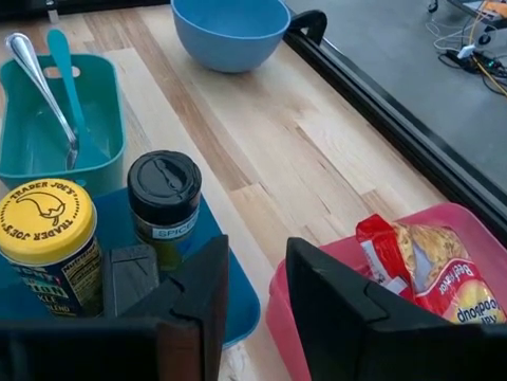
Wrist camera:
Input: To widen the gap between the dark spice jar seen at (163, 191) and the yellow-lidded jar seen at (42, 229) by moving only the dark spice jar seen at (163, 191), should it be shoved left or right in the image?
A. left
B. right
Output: B
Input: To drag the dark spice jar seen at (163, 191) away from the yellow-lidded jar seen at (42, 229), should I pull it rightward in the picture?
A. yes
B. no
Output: A
